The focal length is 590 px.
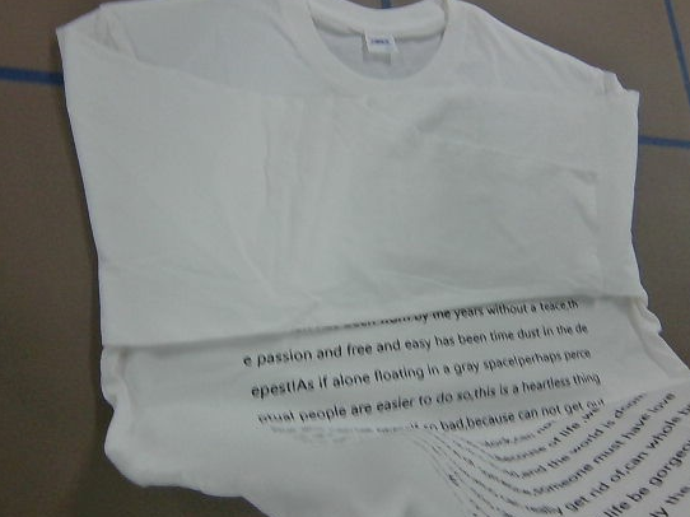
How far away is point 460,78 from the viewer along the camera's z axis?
0.582 meters

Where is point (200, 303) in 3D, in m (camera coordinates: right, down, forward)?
(-0.108, 0.034, 0.441)

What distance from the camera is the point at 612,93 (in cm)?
65.4

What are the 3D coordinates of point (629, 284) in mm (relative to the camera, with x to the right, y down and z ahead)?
(285, 26, 594)

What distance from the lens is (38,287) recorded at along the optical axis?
40.8 centimetres

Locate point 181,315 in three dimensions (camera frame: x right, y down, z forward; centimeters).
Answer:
(-12.0, 4.1, 43.4)

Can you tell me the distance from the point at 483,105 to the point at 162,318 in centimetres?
36.6

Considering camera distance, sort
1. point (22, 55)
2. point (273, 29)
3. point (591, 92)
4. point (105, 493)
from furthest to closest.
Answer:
point (591, 92) → point (273, 29) → point (22, 55) → point (105, 493)

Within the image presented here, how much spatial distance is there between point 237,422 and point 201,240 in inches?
5.44

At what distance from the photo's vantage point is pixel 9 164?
0.420m

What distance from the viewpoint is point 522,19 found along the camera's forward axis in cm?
63.7

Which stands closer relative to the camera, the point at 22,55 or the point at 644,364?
the point at 22,55

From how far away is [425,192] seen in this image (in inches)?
20.95

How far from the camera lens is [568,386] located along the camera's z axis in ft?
1.767

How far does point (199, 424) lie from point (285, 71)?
0.299 metres

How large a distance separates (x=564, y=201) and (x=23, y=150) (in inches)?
18.97

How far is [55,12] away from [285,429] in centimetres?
36.8

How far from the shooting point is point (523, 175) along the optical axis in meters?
0.581

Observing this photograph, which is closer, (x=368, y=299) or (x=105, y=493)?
(x=105, y=493)

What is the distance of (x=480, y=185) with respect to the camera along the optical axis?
0.558 metres

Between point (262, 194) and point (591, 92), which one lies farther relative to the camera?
point (591, 92)

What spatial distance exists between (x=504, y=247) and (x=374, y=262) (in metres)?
0.134

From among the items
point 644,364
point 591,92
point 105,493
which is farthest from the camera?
point 591,92
